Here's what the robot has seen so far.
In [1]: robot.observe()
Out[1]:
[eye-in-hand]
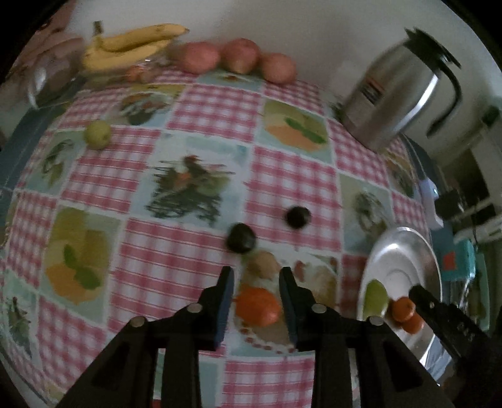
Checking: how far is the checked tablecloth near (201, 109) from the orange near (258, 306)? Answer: The real-world distance between the checked tablecloth near (201, 109) and the orange near (258, 306) is approximately 0.259 m.
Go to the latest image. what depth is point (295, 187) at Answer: The camera is separated from point (295, 187) by 0.228 m.
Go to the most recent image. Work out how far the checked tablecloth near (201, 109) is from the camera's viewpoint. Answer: The camera is separated from the checked tablecloth near (201, 109) by 0.237 m.
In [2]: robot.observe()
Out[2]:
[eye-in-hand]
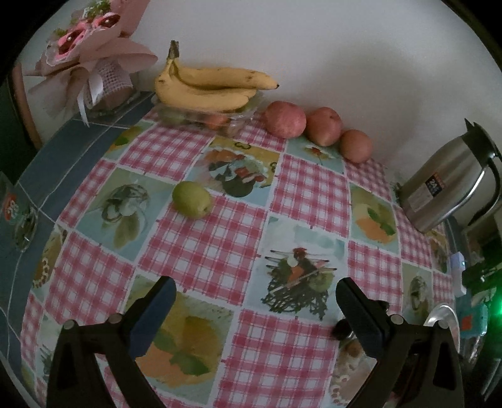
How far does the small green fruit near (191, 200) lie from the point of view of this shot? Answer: From the lens, the small green fruit near (191, 200) is about 0.197 m away.
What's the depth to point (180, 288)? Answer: In camera coordinates, point (180, 288) has a depth of 0.182 m.
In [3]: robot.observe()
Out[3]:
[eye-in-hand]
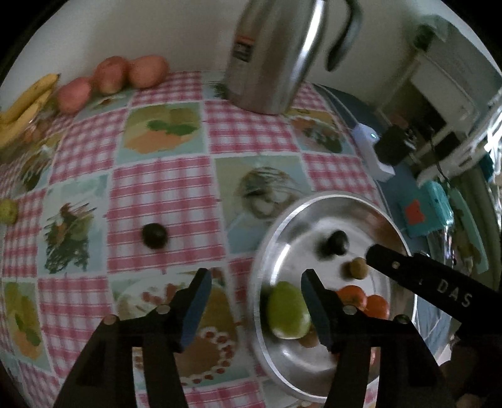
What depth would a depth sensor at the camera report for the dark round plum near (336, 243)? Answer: The camera's distance to the dark round plum near (336, 243) comes out to 0.193 m.
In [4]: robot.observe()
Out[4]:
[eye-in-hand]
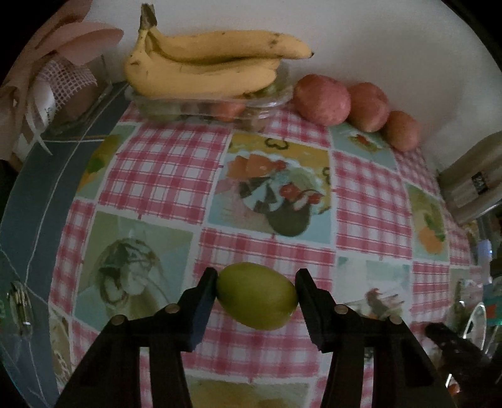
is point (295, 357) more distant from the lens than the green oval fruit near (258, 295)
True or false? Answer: True
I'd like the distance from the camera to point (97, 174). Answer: Measured from the camera, point (97, 174) is 0.163 m away.
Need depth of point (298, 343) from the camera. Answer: Relative to the camera, point (298, 343) sits at a depth of 0.137 m.
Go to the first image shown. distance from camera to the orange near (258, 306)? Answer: Looking through the camera, the orange near (258, 306) is about 0.148 m away.
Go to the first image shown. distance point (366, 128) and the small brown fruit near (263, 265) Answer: The distance from point (366, 128) to the small brown fruit near (263, 265) is 0.300 m.
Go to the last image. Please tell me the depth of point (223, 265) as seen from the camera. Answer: The distance between the lens and point (223, 265) is 0.153 m.
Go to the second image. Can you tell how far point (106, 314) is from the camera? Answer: From where the picture was taken, point (106, 314) is about 0.145 m away.
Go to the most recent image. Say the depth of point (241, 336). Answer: The scene depth at point (241, 336) is 0.135 m.
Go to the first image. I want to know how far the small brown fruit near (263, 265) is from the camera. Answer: The z-distance from the camera to the small brown fruit near (263, 265) is 0.169 m.
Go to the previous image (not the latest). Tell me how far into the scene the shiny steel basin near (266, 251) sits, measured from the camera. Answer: The estimated depth of the shiny steel basin near (266, 251) from the camera is 0.157 m.
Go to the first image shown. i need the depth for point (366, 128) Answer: The distance from the camera to point (366, 128) is 0.274 m.
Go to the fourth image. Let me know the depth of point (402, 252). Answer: The camera is separated from point (402, 252) by 0.178 m.
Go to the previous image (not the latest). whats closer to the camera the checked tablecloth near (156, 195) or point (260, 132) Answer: From the camera's viewpoint, the closer of the checked tablecloth near (156, 195) and point (260, 132) is the checked tablecloth near (156, 195).
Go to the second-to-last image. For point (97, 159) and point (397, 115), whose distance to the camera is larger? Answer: Between point (97, 159) and point (397, 115), the one lying at greater depth is point (397, 115).
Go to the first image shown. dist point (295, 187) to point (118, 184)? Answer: Point (295, 187) and point (118, 184) sit about 0.212 m from each other.
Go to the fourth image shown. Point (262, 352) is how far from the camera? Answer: From the lens, point (262, 352) is about 0.132 m away.
